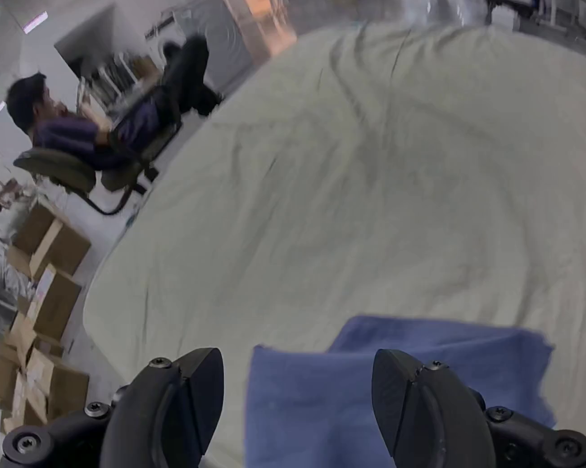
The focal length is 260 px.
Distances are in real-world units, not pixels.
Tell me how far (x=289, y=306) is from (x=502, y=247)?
246mm

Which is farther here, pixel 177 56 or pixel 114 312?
pixel 177 56

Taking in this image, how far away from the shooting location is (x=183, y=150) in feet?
1.91

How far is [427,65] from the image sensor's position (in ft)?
1.47

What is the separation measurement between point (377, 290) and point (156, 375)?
0.22 metres

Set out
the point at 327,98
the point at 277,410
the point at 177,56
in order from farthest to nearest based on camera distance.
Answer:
the point at 177,56 → the point at 327,98 → the point at 277,410

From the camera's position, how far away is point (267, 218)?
1.156 ft

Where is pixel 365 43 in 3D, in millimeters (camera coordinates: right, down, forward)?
(213, -569, 606)

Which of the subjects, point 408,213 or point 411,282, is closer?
point 411,282

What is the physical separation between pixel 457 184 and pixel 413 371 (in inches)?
10.94

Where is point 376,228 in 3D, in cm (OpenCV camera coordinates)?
(9.6, -0.7, 28.6)

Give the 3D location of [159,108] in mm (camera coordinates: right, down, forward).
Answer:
(-555, -524, 894)

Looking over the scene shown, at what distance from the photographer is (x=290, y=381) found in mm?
220

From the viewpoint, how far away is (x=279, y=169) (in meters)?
0.40

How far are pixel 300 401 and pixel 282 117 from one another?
0.49 meters

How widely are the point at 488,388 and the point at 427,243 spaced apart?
16.5 centimetres

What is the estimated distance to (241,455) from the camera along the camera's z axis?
19.7cm

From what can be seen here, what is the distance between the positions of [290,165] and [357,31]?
0.72 m

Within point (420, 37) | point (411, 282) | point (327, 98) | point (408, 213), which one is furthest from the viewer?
point (420, 37)

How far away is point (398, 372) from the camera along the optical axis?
8.5 cm

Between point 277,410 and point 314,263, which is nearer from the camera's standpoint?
point 277,410

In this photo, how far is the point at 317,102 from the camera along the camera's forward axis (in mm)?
478

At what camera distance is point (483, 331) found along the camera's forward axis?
184 mm
